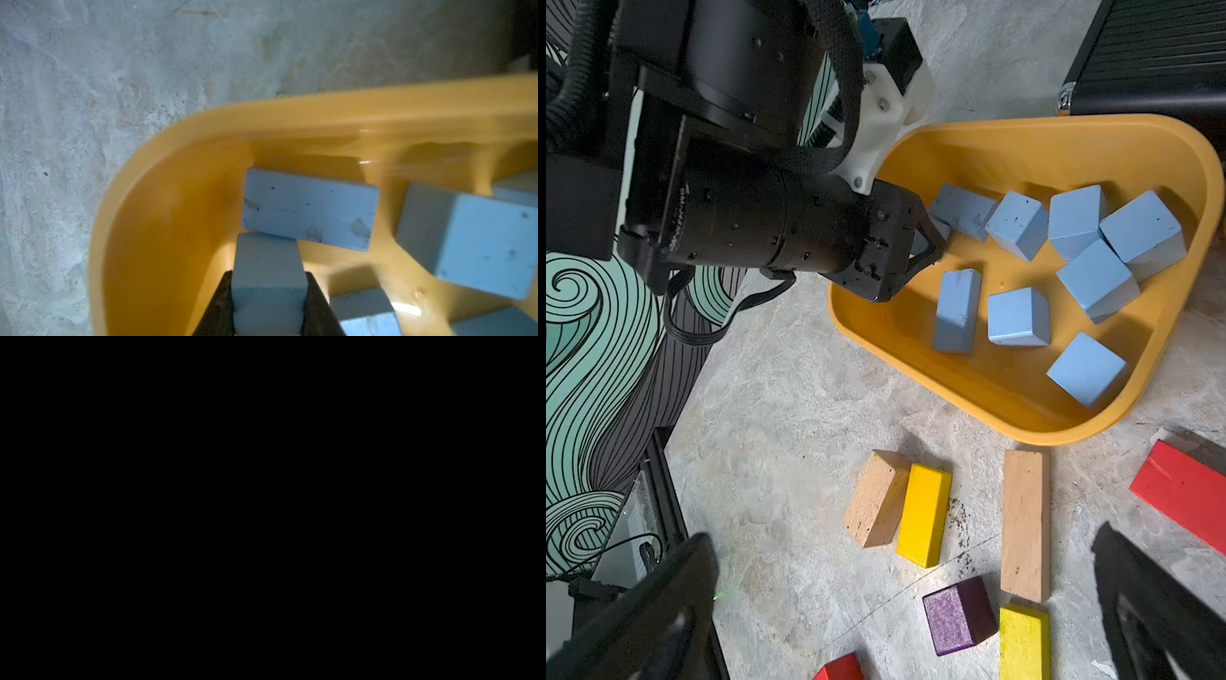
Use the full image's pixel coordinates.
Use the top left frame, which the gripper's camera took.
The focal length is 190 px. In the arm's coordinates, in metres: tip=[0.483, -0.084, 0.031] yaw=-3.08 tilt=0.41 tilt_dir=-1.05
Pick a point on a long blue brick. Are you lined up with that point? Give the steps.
Long blue brick: pixel (309, 209)
Going straight down, the gripper lands at: (265, 277)
Error right in the picture ≈ 0.020 m
Error up in the picture ≈ 0.034 m
Picture right, in the arm's axes = (cos(yaw), sin(yaw)) = (cos(-3.08), sin(-3.08)) = (-0.998, -0.062)
Picture up, in the arm's axes = (-sin(yaw), cos(yaw)) = (0.062, -0.998)
Move = error right * picture right + error up * picture up = 0.020 * (-0.998, -0.062) + 0.034 * (0.062, -0.998) = (-0.018, -0.035) m
Goal = tip + move = (0.483, -0.084) + (-0.018, -0.035) = (0.465, -0.119) m
Distance to move = sqrt((-0.018)^2 + (-0.035)^2) = 0.039 m
Lined up (within 0.02 m)? 0.039 >= 0.02, so no
